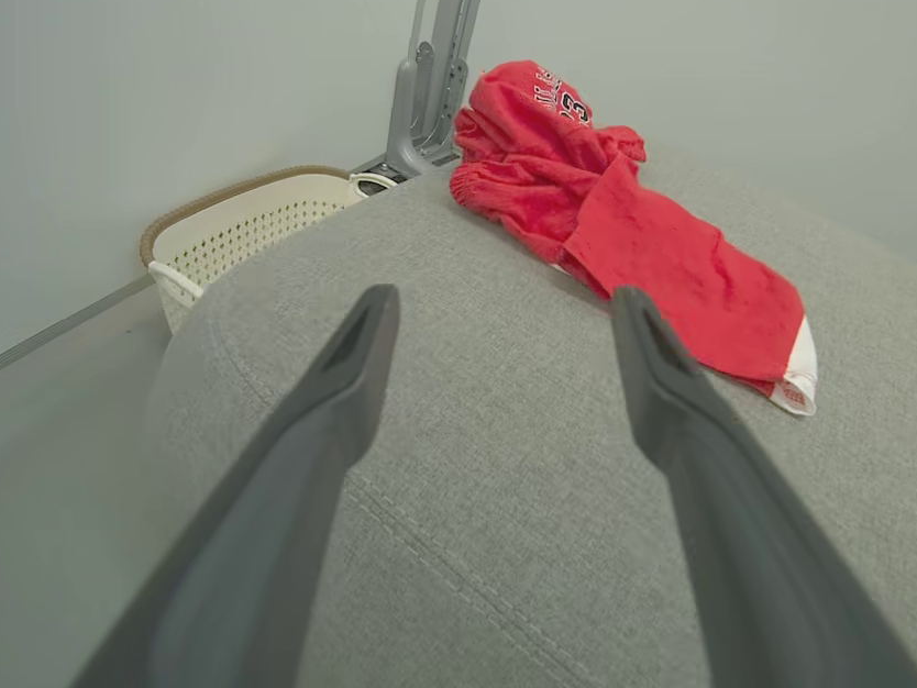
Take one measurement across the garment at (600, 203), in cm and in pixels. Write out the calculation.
Physical size ≈ 25.8 cm
Endpoints: (462, 109), (814, 349)
Size in the image = √((814 − 462)² + (349 − 109)²) = 426 px
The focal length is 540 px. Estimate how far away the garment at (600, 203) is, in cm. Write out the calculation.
Depth = focal length × physical size ÷ size in the image = 540 × 25.8 ÷ 426 = 32.7 cm
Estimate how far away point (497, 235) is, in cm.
32.6
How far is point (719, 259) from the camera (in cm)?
30.9
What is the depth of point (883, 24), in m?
0.657
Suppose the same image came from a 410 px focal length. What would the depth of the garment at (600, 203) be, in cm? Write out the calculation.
Depth = focal length × physical size ÷ size in the image = 410 × 25.8 ÷ 426 = 24.8 cm
